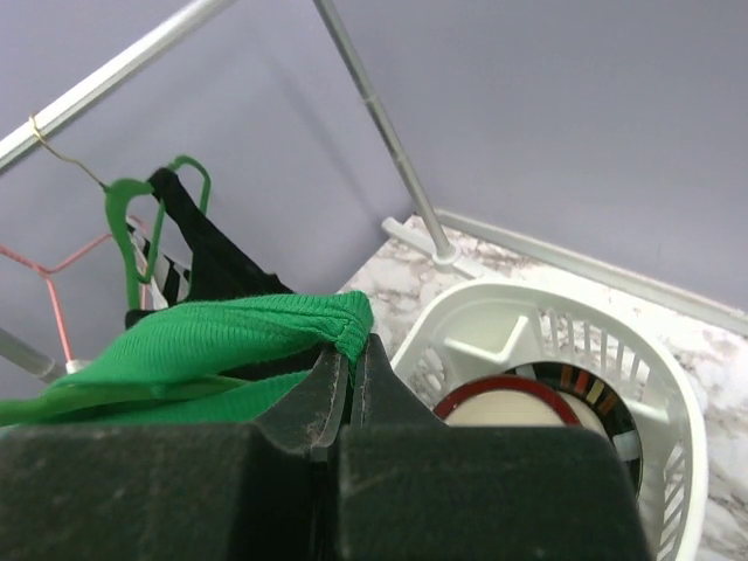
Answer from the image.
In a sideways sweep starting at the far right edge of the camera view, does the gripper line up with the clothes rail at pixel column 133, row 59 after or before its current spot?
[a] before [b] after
[b]
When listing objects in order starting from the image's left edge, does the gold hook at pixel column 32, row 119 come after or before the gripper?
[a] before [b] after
[a]
